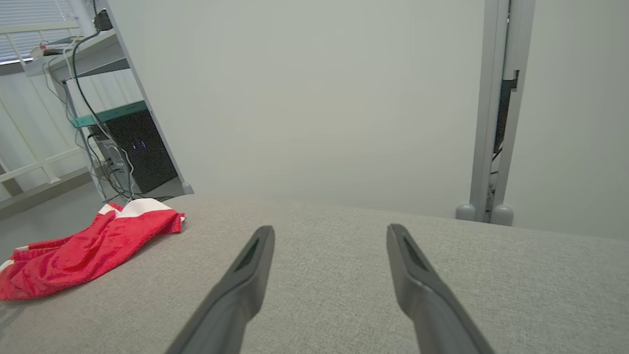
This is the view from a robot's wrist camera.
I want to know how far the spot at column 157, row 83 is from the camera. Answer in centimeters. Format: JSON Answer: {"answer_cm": 92.1}
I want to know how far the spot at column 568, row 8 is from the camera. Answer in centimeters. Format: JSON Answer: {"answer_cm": 40.2}
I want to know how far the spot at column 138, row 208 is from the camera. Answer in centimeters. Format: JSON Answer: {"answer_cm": 44.5}
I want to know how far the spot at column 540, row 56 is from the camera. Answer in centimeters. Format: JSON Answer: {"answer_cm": 44.1}
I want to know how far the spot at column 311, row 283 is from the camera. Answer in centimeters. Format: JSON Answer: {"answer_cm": 26.2}
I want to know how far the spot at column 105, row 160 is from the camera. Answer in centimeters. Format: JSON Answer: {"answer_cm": 154.8}
